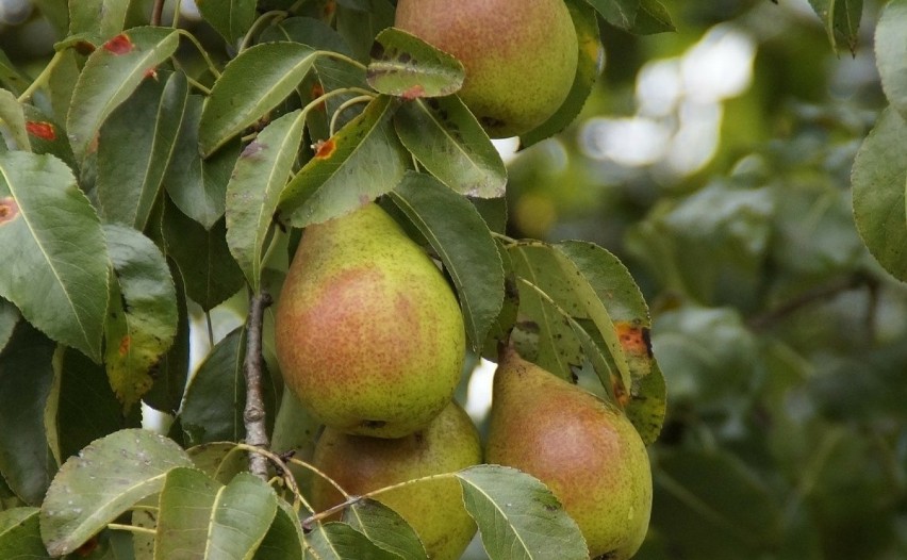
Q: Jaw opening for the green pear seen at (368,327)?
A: 6.8 centimetres
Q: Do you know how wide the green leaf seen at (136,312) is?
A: 2.6 centimetres
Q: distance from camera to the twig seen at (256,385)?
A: 79.2 centimetres
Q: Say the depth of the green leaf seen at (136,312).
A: 78.3 centimetres
